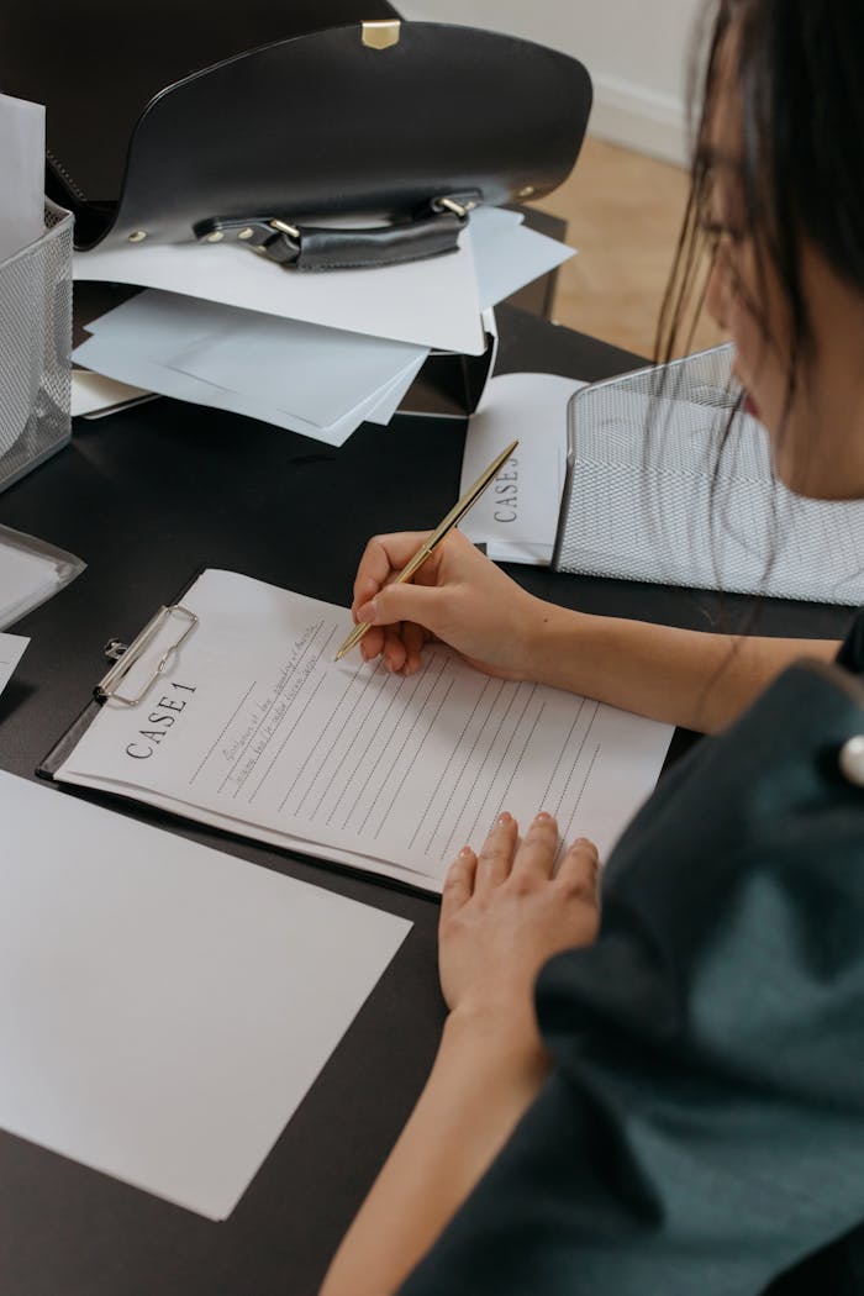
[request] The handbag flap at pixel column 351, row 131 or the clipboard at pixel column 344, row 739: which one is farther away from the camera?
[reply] handbag flap
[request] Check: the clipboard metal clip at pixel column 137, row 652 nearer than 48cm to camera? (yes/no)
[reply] No
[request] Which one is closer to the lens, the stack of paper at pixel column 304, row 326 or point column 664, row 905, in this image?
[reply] point column 664, row 905
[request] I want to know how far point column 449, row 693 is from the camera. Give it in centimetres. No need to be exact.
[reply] 102
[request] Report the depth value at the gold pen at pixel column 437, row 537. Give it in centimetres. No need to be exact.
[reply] 106
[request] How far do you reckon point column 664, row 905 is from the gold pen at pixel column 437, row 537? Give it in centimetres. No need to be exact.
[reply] 38
